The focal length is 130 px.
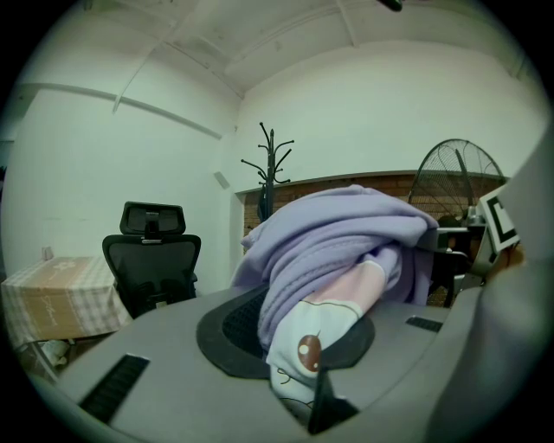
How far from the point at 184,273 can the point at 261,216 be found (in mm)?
598

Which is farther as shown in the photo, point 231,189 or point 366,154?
point 231,189

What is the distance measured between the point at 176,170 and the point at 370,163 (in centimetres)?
165.6

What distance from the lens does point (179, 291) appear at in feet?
2.17

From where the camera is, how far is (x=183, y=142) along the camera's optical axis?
106.9 cm

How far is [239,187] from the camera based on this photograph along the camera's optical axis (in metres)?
1.44

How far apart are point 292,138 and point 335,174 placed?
1.796ft

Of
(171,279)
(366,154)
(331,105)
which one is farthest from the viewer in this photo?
(331,105)

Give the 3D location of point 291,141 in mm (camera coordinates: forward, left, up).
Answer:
(874, -97, 582)

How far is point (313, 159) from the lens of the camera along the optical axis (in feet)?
3.13

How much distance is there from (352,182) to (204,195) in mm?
1445

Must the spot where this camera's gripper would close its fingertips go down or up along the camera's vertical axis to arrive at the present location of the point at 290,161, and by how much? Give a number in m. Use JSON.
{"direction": "up", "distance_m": 0.566}

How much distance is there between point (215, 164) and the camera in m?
1.40

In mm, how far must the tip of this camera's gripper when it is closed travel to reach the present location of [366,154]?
994

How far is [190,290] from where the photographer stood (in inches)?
28.68

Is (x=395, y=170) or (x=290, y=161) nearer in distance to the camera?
(x=395, y=170)

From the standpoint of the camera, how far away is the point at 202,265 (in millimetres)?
1265

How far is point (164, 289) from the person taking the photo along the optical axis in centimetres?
57.2

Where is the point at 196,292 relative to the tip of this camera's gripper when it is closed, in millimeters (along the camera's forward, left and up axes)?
(1070, 887, -725)

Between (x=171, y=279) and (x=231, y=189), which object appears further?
(x=231, y=189)

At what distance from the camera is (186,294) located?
0.71m

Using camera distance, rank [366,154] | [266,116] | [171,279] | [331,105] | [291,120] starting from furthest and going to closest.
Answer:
[266,116] → [291,120] → [331,105] → [366,154] → [171,279]

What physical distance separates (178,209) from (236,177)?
1.01 meters

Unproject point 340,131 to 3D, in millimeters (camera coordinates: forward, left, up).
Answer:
(829, -475, 675)

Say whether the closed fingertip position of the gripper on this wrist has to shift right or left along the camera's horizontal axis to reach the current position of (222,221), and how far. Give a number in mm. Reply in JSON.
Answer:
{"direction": "left", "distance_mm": 678}

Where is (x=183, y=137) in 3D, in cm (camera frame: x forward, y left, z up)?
(106.6, 99.5, 88.2)

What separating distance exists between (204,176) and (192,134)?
1.645ft
